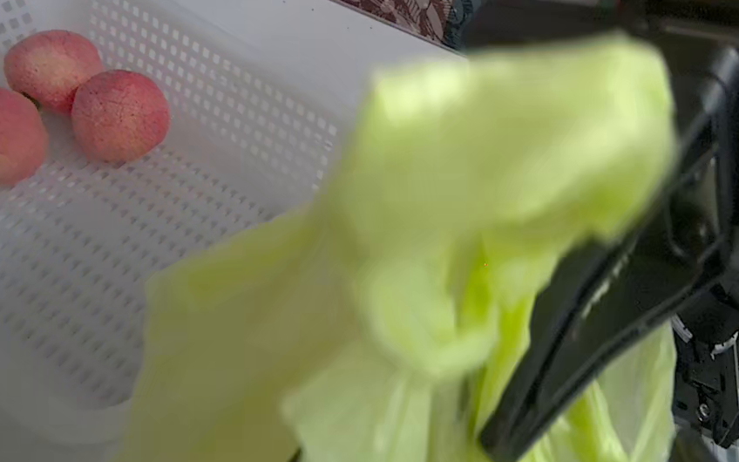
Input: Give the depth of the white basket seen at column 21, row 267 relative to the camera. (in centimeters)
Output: approximately 47.4 centimeters
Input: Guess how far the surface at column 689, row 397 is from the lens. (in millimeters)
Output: approximately 462 millimeters
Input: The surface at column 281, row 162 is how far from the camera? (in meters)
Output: approximately 0.516 meters
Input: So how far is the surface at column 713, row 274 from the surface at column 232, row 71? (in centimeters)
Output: approximately 43.5 centimeters
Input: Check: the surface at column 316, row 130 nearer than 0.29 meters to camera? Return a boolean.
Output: false
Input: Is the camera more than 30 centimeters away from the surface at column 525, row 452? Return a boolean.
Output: false
